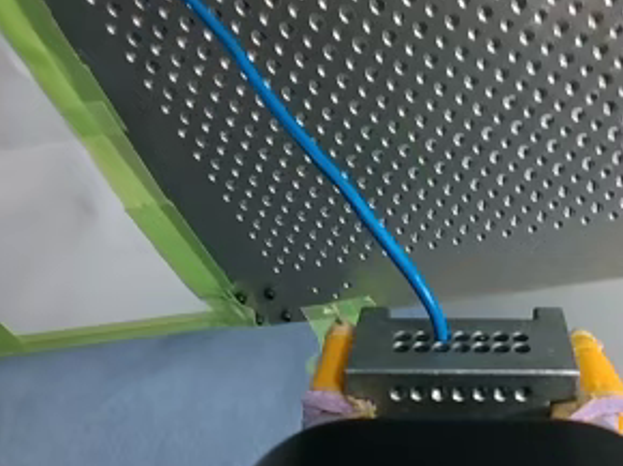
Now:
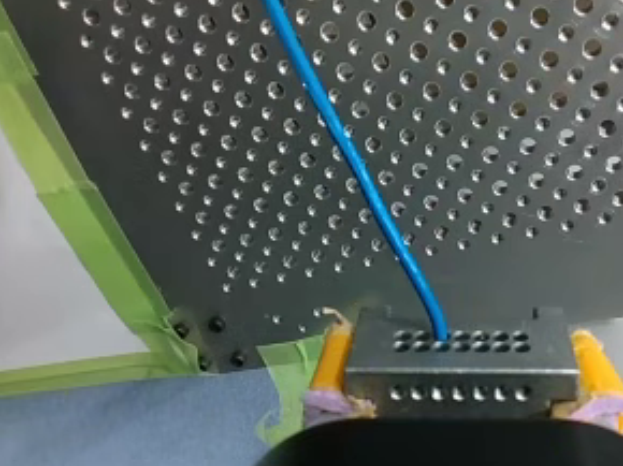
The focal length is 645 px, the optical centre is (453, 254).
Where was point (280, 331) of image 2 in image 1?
[318, 298]
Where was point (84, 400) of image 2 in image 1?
[149, 339]
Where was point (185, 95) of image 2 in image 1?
[245, 144]
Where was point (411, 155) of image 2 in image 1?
[417, 185]
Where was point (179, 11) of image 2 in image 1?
[241, 91]
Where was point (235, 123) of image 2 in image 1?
[283, 163]
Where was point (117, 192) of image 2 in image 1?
[190, 207]
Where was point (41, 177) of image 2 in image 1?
[129, 197]
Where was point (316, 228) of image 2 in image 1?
[346, 231]
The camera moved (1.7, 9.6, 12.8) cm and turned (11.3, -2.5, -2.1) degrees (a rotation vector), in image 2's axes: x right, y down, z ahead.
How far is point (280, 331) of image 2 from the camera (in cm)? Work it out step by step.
In image 1: (318, 298)
Lens distortion: small
Without the rotation = (318, 298) rotated by (-11.3, 2.5, 2.1) degrees = (339, 424)
Disparity in y = 424 - 331 = 93 px
Pixels from centre = 424 - 254 = 170 px
Depth = (focal length * move down - pixels from centre * move ahead) / disparity = (645 * 9.6 - 170 * 12.8) / 93 = (6192 - 2176) / 93 = 4016 / 93 = 43.2 cm
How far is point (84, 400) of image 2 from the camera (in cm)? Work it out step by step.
In image 1: (149, 339)
Lens distortion: small
Without the rotation = (149, 339) rotated by (-11.3, 2.5, 2.1) degrees = (165, 459)
Disparity in x = 165 - 84 = 81 px
Pixels from centre = 165 - 453 = -288 px
Depth = (focal length * move right - pixels from centre * move ahead) / disparity = (645 * 1.7 - (-288) * 12.8) / 81 = (1096.5 - (-3686.4)) / 81 = 4782.9 / 81 = 59.0 cm
